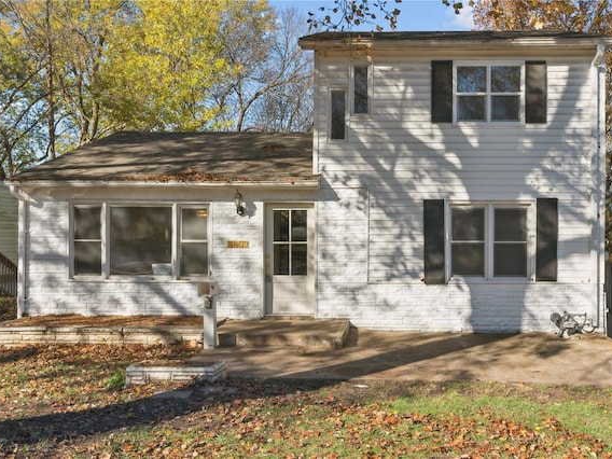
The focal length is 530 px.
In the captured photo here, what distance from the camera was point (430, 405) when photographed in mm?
6139

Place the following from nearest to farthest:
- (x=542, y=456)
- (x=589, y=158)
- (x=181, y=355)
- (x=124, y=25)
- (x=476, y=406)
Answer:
(x=542, y=456) → (x=476, y=406) → (x=181, y=355) → (x=589, y=158) → (x=124, y=25)

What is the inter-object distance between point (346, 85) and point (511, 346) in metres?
5.86

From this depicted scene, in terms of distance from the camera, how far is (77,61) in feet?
75.8

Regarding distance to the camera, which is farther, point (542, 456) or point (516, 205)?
point (516, 205)

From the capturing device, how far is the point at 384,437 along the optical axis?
16.9ft

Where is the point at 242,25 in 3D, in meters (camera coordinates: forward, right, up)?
(27.53, -3.24, 10.53)

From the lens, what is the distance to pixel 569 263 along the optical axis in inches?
408

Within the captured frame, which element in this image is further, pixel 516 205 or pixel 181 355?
pixel 516 205

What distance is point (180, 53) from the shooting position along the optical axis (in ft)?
78.9

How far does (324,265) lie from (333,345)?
6.86 ft

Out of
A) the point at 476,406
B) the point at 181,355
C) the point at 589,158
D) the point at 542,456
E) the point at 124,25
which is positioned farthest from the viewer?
the point at 124,25

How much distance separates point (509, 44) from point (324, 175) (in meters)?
4.33

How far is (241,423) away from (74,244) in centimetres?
718

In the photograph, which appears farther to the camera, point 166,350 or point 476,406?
point 166,350

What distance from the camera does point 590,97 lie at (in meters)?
10.4

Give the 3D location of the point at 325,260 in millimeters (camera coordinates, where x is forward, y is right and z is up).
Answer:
(10729, 403, -619)

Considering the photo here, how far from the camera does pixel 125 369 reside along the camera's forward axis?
7815mm

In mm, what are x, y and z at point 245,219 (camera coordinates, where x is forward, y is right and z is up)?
(10868, -1237, 208)

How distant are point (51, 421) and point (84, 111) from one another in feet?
73.5

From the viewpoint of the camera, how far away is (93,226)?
36.7ft

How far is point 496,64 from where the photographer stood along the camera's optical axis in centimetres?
1050

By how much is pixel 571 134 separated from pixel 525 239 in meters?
2.27
